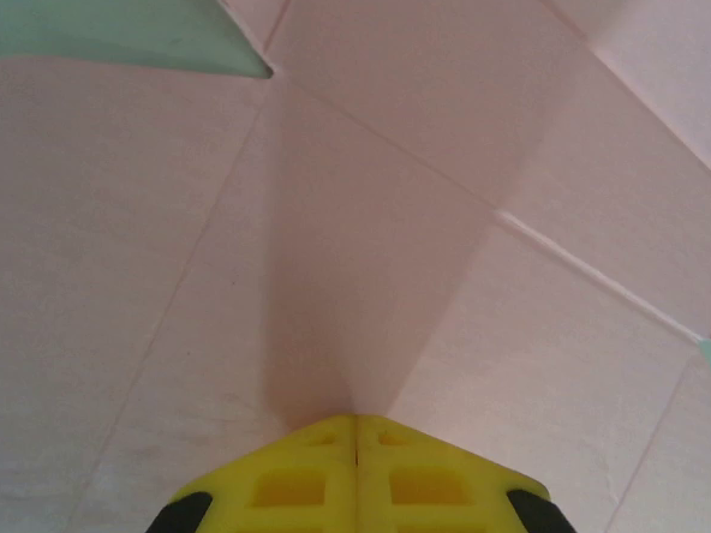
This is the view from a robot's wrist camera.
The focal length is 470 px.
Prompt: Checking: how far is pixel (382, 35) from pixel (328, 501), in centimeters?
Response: Approx. 7.4 centimeters.

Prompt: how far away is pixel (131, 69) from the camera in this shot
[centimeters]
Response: Approx. 6.7 centimeters.

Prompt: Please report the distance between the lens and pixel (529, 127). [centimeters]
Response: Approx. 9.7 centimeters.

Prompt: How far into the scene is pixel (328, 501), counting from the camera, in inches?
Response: Approx. 2.4 inches.

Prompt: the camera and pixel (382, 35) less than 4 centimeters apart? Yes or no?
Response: No.

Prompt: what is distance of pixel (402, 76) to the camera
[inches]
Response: Approx. 3.3 inches.

